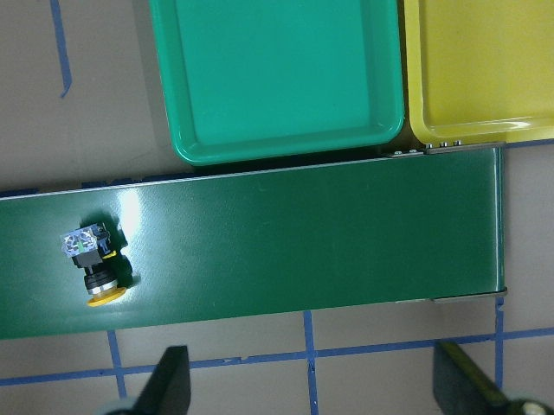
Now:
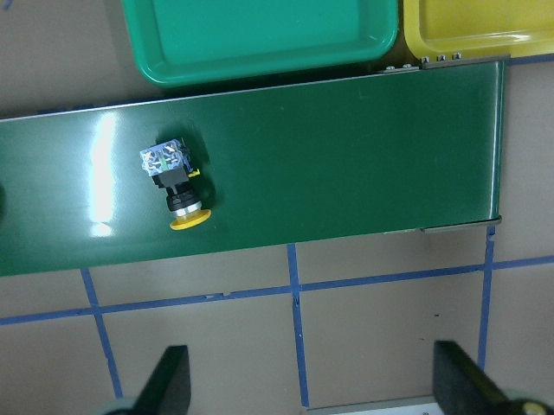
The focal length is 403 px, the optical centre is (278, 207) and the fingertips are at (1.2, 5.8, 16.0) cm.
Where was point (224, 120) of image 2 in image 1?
[241, 198]
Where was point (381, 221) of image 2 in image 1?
[387, 292]
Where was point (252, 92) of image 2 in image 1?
[268, 172]
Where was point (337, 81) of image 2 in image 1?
[346, 164]
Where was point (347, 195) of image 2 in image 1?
[357, 267]
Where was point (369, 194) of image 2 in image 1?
[378, 266]
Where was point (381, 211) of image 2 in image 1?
[390, 282]
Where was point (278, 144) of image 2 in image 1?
[291, 220]
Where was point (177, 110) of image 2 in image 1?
[198, 188]
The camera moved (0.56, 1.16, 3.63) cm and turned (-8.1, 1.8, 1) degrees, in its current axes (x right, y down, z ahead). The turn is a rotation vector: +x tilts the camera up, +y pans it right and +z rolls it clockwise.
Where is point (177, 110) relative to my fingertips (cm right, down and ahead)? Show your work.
Match in image 1: (198, 188)
Lens distortion: small
With the camera's turn undone = (198, 188) rotated by (8.1, -1.8, -1) degrees = (182, 131)
Shift in y = 131 - 110 = 21 px
Pixels from centre = 131 - 207 = -76 px
Depth = (focal length * move down - pixels from centre * move ahead) / shift = (403 * 1.16 - (-76) * 3.63) / 21 = (467.48 - (-275.88)) / 21 = 743.36 / 21 = 35.4 cm
Right of the camera = (x - centre x) * depth / focal length = (177 - 278) * 35.4 / 403 = -8.9 cm
Down from the camera = (y - centre y) * depth / focal length = (110 - 207) * 35.4 / 403 = -8.5 cm
From the fingertips = (right, down, depth) - fingertips = (-8.9, -8.5, 35.4) - (1.2, 5.8, 16.0) = (-10.1, -14.3, 19.4) cm
Between the fingers? no
